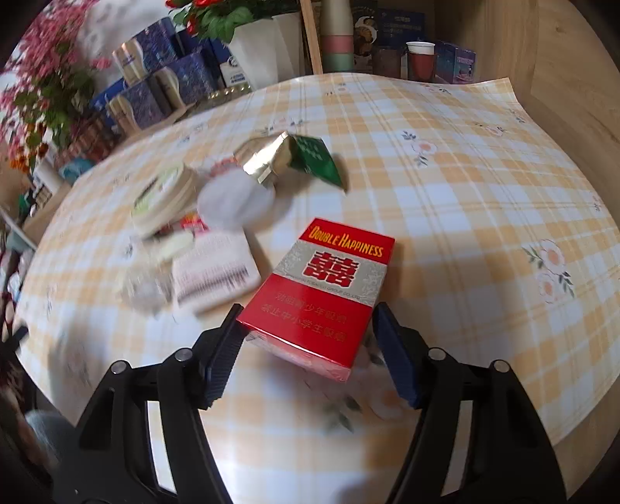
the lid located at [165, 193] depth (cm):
18.5
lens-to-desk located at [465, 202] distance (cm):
17.9
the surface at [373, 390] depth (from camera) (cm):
11.4
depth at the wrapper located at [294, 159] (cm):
18.3
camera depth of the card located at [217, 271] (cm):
15.5
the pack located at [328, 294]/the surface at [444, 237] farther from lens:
surface at [444, 237]
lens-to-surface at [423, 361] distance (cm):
6.8
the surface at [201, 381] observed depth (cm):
6.3
